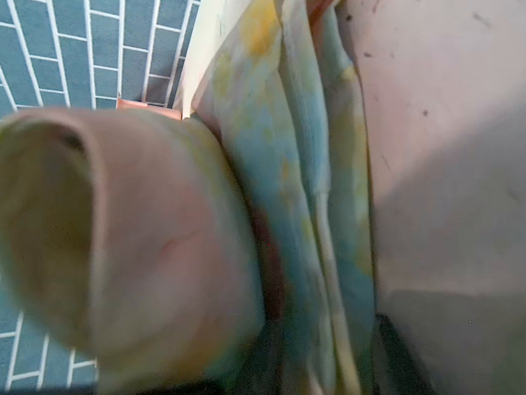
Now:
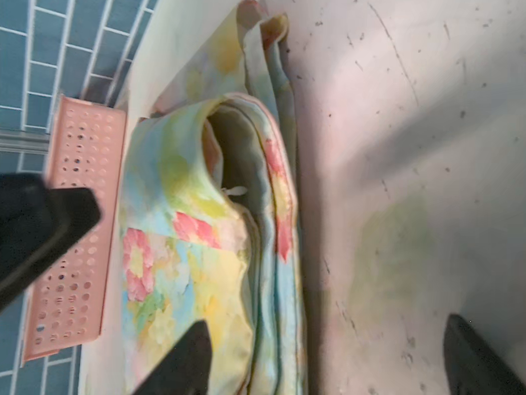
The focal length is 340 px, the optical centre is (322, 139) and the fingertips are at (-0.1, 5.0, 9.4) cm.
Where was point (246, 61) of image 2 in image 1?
[284, 36]
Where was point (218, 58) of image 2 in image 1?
[250, 36]
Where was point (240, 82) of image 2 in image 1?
[274, 66]
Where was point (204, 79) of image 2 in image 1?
[233, 65]
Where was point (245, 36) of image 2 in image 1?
[285, 1]
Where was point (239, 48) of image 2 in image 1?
[276, 18]
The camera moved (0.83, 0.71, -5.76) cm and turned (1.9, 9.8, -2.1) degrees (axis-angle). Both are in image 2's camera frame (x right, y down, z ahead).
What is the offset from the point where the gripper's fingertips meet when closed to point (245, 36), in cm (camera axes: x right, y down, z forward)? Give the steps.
Same point in image 1: (285, 1)
Lens distortion: small
Without the rotation = (285, 1) rotated by (-1.9, -9.8, 2.1) degrees = (230, 7)
Parallax in y = 7 − 36 = -29 px
Pixels from centre = 7 − 139 = -132 px
Depth = (focal length × move down − pixels from centre × move ahead) ÷ parallax = (340 × 0.71 − (-132) × (-5.76)) ÷ (-29) = (241.4 − 760.32) ÷ (-29) = -518.92 ÷ (-29) = 17.9 cm
Right of the camera ≈ -4.0 cm
Down from the camera ≈ -5.1 cm
From the fingertips = (right, down, depth) − fingertips = (-4.0, -5.1, 17.9) − (-0.1, 5.0, 9.4) = (-3.9, -10.1, 8.5) cm
Between the fingers? no
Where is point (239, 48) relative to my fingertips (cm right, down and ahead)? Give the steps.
Same point in image 1: (276, 18)
Lens distortion: small
Without the rotation = (276, 18) rotated by (-1.9, -9.8, 2.1) degrees = (220, 24)
Parallax in y = 24 − 48 = -24 px
Pixels from centre = 24 − 139 = -115 px
Depth = (focal length × move down − pixels from centre × move ahead) ÷ parallax = (340 × 0.71 − (-115) × (-5.76)) ÷ (-24) = (241.4 − 662.4) ÷ (-24) = -421 ÷ (-24) = 17.5 cm
Right of the camera ≈ -4.3 cm
Down from the camera ≈ -4.4 cm
From the fingertips = (right, down, depth) − fingertips = (-4.3, -4.4, 17.5) − (-0.1, 5.0, 9.4) = (-4.2, -9.4, 8.1) cm
Between the fingers? no
